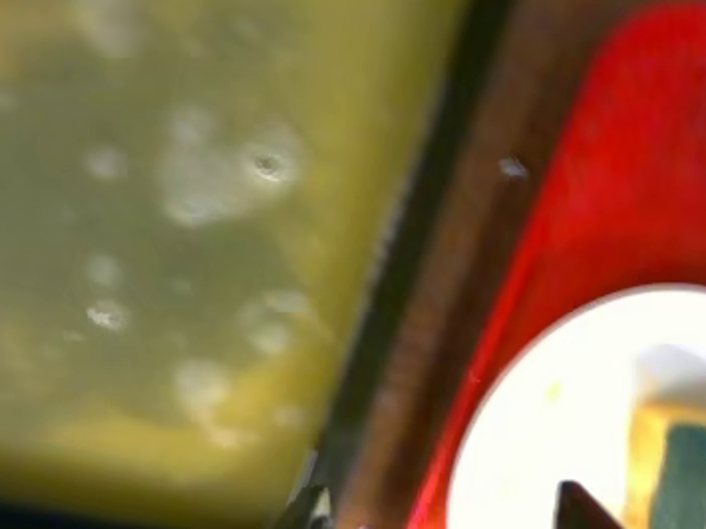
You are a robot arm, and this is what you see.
How far does the camera sit from the surface at (309, 104)?
about 0.252 m
how about the surface at (24, 74), is it farther than 0.6 m from the camera
no
How far is the surface at (339, 150) from me, looking through this camera?
about 0.255 m
Distance of the surface at (52, 98) from the lens?
about 0.243 m
Depth of the surface at (142, 362) from the viewer?
about 0.255 m
Depth reading at the surface at (535, 279)?
about 0.269 m
